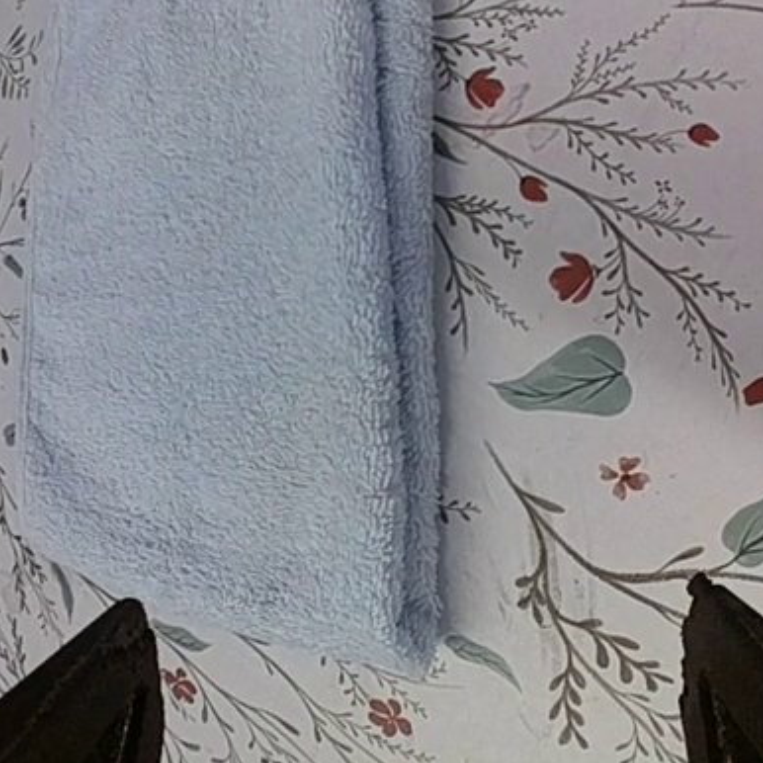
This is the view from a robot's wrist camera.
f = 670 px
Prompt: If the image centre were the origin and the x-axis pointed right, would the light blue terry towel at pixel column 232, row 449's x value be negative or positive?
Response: negative

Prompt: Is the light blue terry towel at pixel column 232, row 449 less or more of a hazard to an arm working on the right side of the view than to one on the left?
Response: less

